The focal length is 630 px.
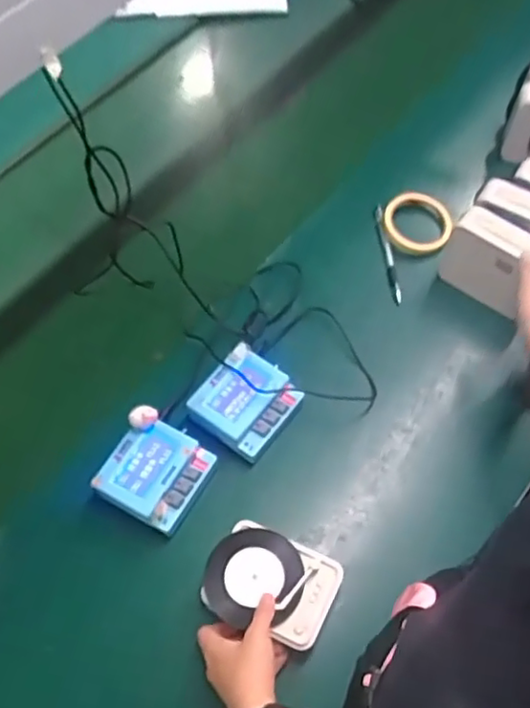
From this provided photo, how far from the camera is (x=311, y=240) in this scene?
0.860 m

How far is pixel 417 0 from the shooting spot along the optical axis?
123.3 cm

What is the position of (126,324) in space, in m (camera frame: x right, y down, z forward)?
(-0.171, -0.032, 0.812)

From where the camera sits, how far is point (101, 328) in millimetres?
815

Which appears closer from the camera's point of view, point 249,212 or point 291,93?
point 249,212

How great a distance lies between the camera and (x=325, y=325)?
815 millimetres

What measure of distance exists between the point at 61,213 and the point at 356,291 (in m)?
0.403

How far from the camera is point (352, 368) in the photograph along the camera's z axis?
785 millimetres

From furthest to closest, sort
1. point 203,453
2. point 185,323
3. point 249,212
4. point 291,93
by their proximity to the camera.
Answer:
1. point 291,93
2. point 249,212
3. point 185,323
4. point 203,453

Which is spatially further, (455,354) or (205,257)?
(205,257)

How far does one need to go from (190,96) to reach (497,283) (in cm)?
74.6

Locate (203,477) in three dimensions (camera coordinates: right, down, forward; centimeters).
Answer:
(-6.8, 13.9, 69.6)

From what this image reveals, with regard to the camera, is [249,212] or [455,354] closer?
[455,354]

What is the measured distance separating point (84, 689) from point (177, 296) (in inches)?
21.51

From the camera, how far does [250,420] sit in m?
0.713

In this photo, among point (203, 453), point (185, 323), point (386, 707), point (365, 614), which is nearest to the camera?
point (386, 707)

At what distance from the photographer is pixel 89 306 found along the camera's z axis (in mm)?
807

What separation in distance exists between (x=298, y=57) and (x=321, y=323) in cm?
59.0

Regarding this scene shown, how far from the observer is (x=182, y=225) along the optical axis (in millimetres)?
996

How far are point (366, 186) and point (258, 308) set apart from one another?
24.9 cm

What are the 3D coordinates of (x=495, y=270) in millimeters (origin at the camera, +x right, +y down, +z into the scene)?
(283, -100, 786)

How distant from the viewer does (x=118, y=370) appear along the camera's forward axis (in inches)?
32.69

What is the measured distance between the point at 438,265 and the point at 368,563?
40.9cm
